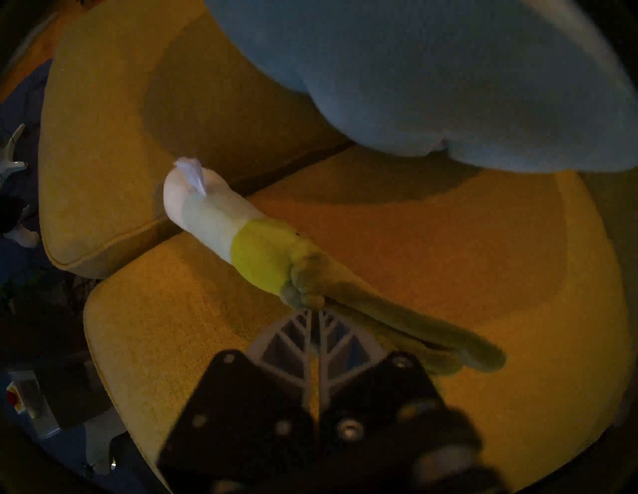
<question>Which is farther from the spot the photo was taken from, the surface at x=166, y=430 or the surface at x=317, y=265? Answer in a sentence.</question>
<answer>Checking the surface at x=166, y=430 against the surface at x=317, y=265, the farther from the camera turns out to be the surface at x=166, y=430.</answer>
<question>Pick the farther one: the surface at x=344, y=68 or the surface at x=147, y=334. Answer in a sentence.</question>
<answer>Comparing how far the surface at x=344, y=68 and the surface at x=147, y=334 are from the camera, the farther is the surface at x=147, y=334.</answer>
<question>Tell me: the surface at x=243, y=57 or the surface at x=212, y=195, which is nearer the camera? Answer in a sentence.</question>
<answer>Of the surface at x=243, y=57 and the surface at x=212, y=195, the shallower in depth is the surface at x=212, y=195.</answer>
